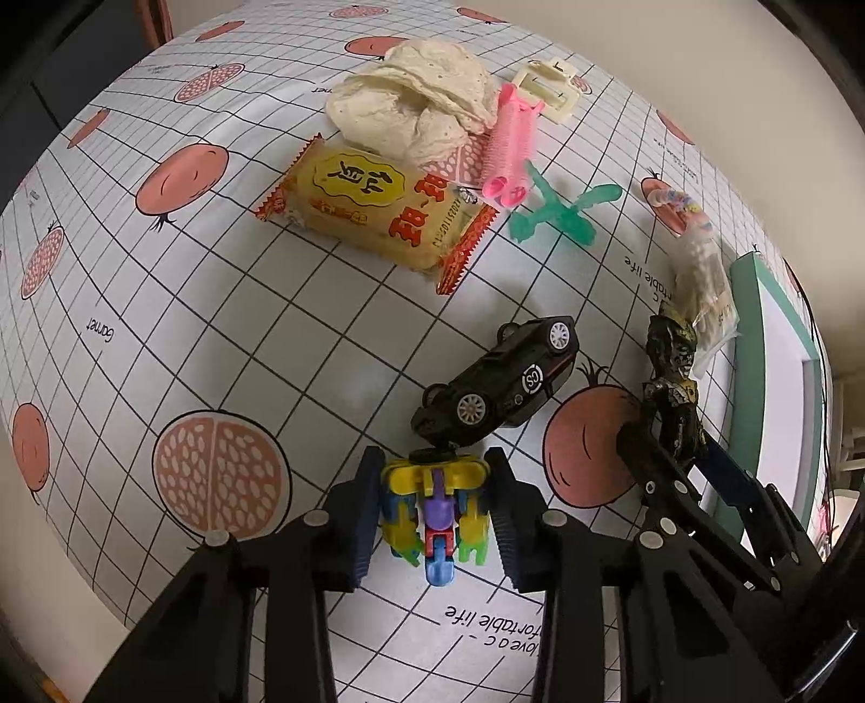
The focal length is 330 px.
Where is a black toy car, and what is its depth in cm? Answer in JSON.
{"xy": [506, 386], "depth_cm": 11.1}
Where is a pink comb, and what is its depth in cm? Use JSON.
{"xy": [506, 181], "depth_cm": 14.2}
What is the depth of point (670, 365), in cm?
13.2
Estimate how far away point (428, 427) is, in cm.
11.0
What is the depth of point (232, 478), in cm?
11.7
